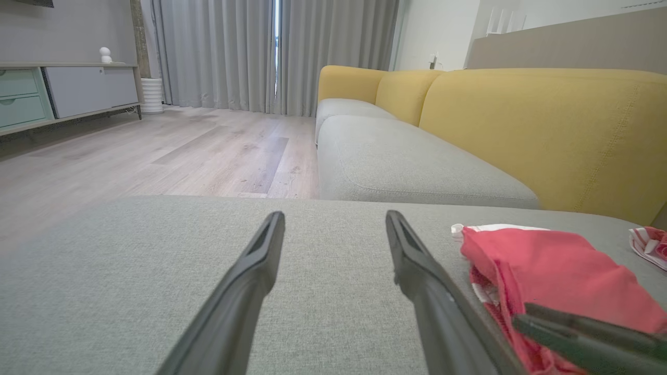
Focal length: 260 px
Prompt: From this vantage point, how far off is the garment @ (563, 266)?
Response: 20.9 centimeters

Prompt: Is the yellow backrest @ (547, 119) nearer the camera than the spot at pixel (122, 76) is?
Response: Yes

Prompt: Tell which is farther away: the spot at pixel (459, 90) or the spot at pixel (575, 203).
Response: The spot at pixel (459, 90)

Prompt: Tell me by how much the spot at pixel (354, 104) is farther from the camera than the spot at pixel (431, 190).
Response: 154.2 centimeters

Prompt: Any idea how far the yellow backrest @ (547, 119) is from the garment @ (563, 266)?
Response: 72.8 centimeters

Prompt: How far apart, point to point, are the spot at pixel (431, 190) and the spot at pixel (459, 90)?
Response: 84.2 centimeters

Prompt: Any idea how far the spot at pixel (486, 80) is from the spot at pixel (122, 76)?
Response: 267.4 centimeters

